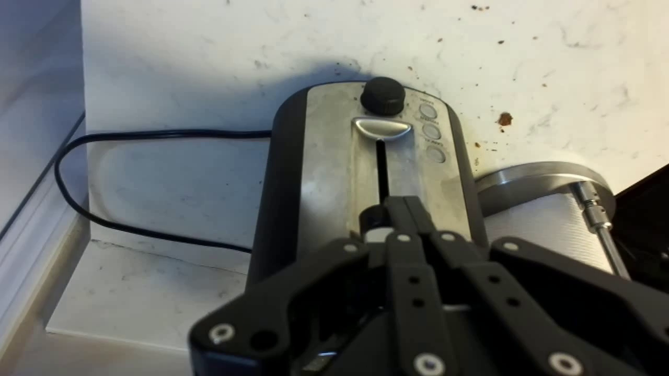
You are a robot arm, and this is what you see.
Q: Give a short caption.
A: A black robotic gripper reaches over a silver and black toaster on a countertop.
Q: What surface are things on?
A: A white speckled countertop
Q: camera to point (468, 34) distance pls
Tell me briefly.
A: About 25.3 centimeters from the camera.
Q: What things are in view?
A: Toaster, power cord, paper towel roll on a metal holder, crumbs, black gripper
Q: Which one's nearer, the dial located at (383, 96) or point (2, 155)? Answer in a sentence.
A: That would be the dial located at (383, 96).
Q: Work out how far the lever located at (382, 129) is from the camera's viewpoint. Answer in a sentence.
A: The camera is 23.2 centimeters from the lever located at (382, 129).
